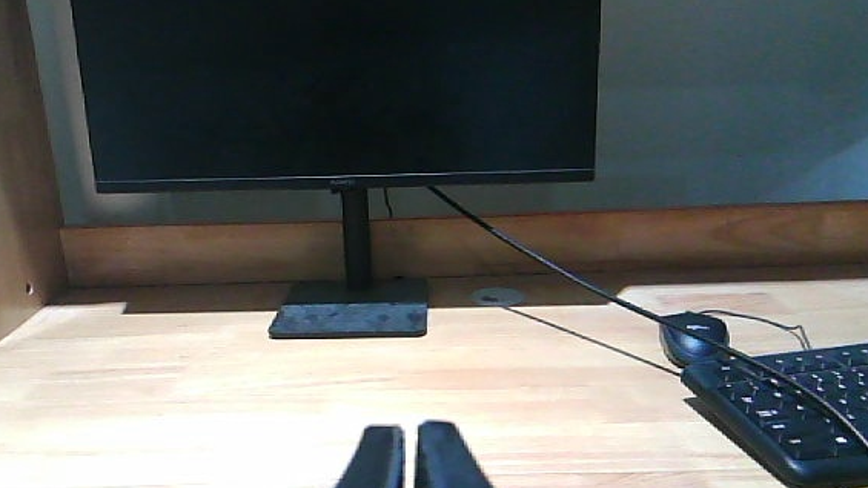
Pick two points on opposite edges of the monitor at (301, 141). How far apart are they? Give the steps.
Real size ~ 53.8 cm
Endpoints: (89, 141), (595, 141)
Apparent size = 595 - 89 = 506 px
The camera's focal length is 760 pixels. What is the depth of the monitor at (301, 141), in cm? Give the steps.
Distance from the camera = focal length * real size / apparent size = 760 * 53.8 / 506 = 80.8 cm
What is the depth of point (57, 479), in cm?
56.7
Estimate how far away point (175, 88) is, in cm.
80.0
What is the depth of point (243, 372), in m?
0.74
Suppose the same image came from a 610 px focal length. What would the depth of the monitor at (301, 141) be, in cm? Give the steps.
Distance from the camera = focal length * real size / apparent size = 610 * 53.8 / 506 = 64.9 cm
